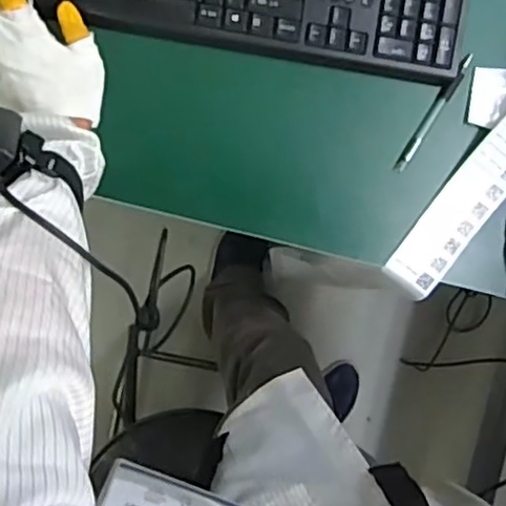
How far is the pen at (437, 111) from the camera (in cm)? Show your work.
Edge pixels: (472, 54), (395, 169)
Actual span parallel to the image plane ≈ 12.4 cm
Span in the image = sqrt((472 - 395)^2 + (169 - 54)^2) = 138 px
Focal length ≈ 670 px
Depth = focal length * actual span / span in the image = 670 * 12.4 / 138 = 60.2 cm
